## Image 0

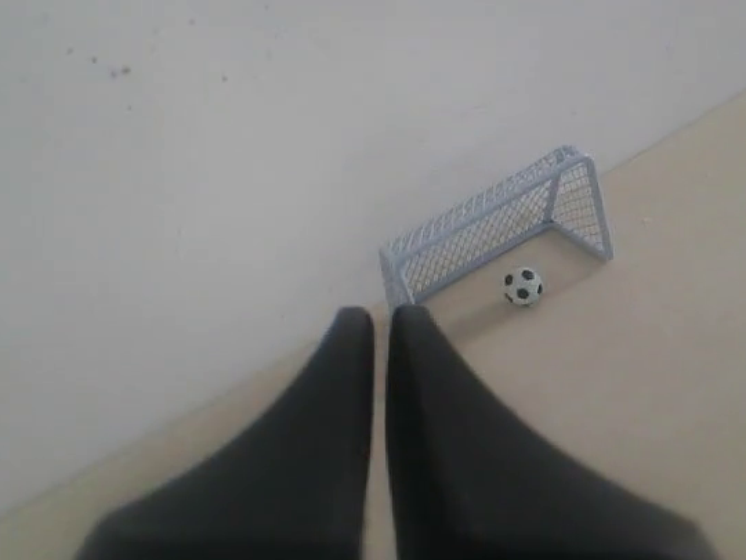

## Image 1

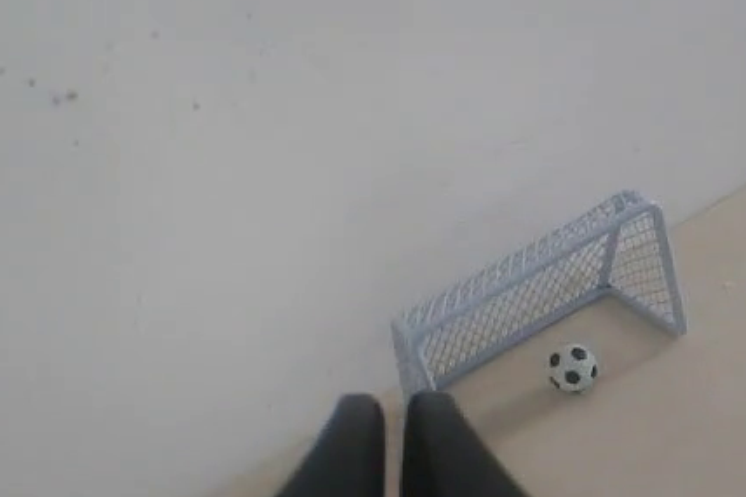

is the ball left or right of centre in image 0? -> right
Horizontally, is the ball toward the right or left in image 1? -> right
